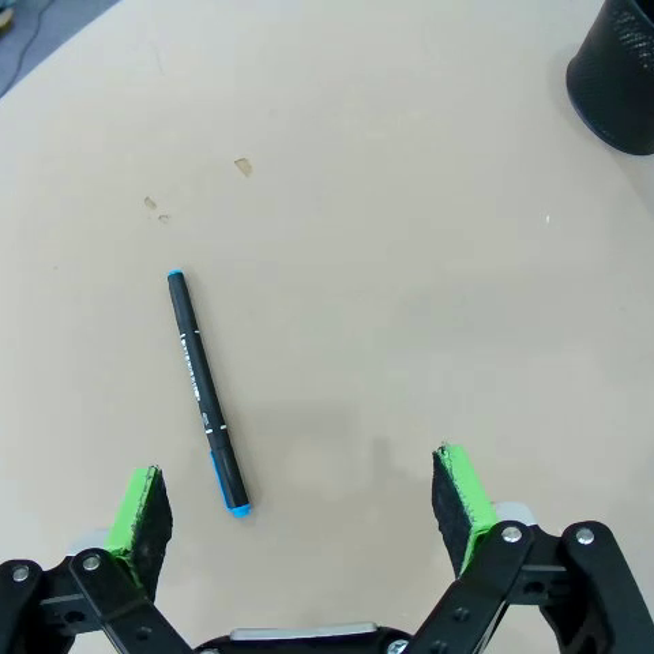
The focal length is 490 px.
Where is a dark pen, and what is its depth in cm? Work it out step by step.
Position in the image: (207, 393)
Opposite edges: (170, 271), (240, 516)
Size in the image = √((240 − 170)² + (516 − 271)²) = 255 px
Actual size ≈ 13.1 cm
Distance = focal length × actual size / size in the image = 490 × 13.1 / 255 = 25.2 cm
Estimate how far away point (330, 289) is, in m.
0.248
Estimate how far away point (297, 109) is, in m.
0.262
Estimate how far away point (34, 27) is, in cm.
136.9
